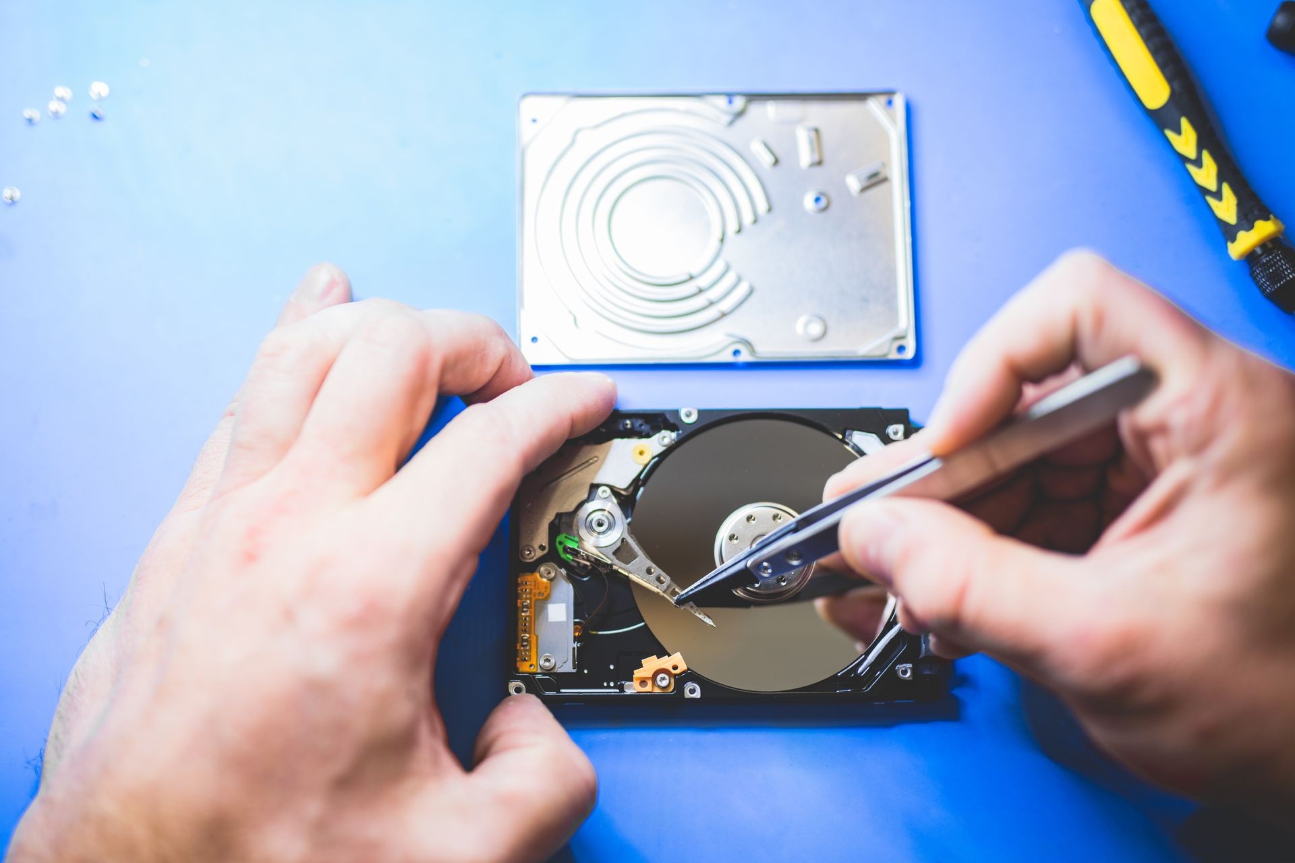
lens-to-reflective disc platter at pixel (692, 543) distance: 26 centimetres
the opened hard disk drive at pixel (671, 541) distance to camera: 26 centimetres
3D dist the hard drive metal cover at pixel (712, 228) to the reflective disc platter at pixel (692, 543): 9 centimetres
